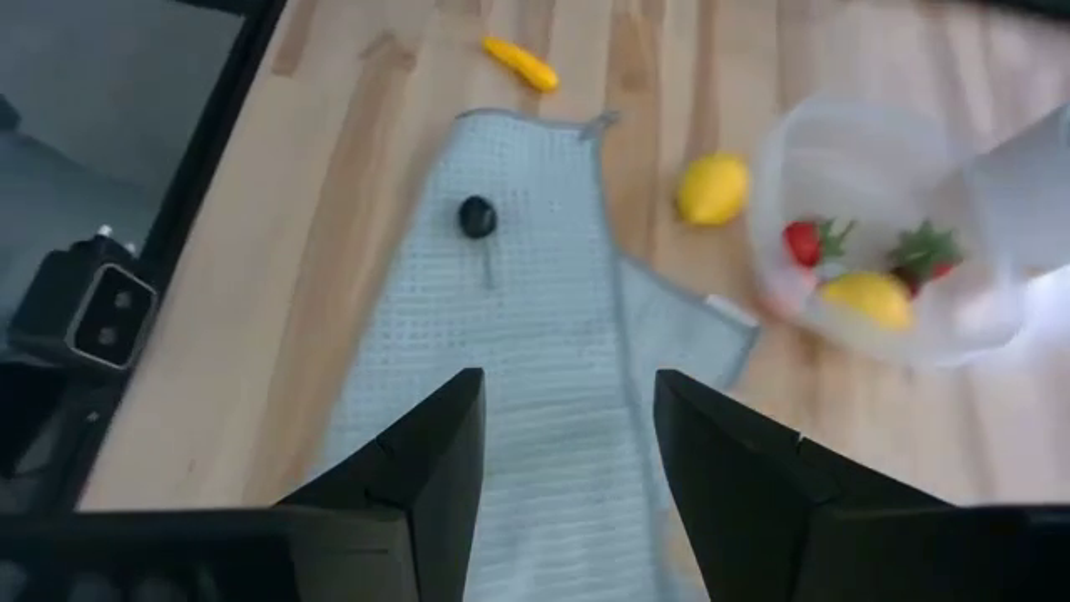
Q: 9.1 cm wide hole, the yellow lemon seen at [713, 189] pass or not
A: yes
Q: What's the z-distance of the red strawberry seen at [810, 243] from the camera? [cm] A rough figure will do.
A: 32 cm
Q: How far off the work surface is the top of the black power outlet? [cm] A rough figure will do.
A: 5 cm
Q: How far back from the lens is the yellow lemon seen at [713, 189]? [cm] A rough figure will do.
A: 33 cm
